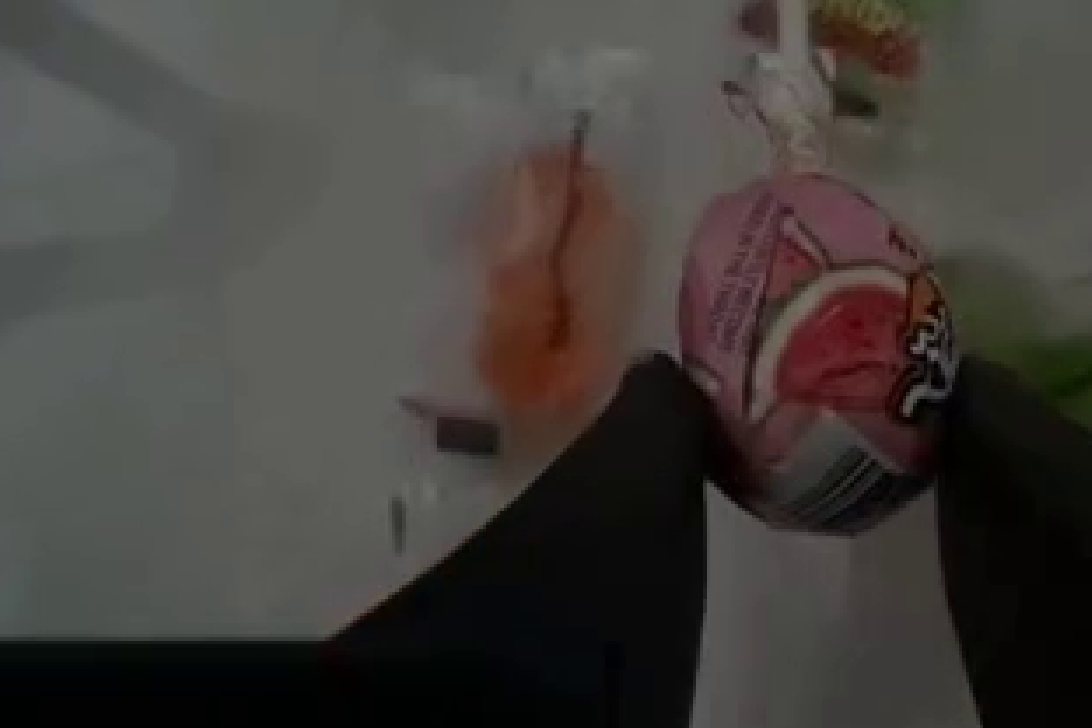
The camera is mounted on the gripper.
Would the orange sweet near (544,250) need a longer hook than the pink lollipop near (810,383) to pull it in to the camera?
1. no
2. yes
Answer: 2
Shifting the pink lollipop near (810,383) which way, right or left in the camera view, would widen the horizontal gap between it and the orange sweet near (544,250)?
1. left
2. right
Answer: 2
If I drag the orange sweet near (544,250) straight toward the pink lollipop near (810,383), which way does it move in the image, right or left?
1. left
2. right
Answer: 2
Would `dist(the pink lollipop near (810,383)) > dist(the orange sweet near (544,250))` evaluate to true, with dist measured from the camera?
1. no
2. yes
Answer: 1
